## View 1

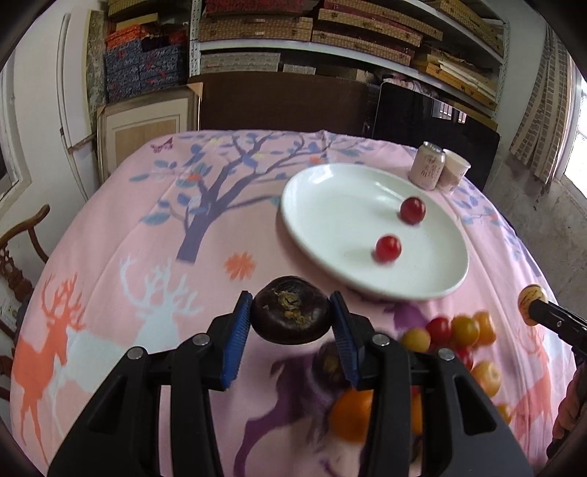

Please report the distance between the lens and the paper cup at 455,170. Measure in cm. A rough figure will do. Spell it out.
Thirty-six centimetres

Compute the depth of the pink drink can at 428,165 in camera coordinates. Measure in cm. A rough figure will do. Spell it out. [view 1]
Thirty-seven centimetres

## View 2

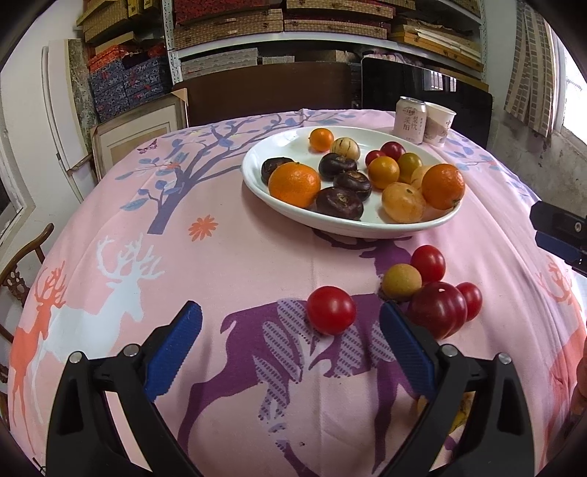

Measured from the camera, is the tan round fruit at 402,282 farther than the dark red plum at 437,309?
Yes

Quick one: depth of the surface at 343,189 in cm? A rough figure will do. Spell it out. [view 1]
Thirty-three centimetres

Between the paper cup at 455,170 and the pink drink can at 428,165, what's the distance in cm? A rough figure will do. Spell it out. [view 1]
Seven centimetres

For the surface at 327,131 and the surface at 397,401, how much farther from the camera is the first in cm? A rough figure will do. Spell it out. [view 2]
Nineteen centimetres

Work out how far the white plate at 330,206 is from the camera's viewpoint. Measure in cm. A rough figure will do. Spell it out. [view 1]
Thirty centimetres

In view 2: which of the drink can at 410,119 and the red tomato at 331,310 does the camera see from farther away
The drink can

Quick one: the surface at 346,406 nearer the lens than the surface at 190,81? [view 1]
Yes

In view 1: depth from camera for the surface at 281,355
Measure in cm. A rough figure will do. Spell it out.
Seventeen centimetres

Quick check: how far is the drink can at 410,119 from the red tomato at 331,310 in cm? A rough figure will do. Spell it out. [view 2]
Forty centimetres

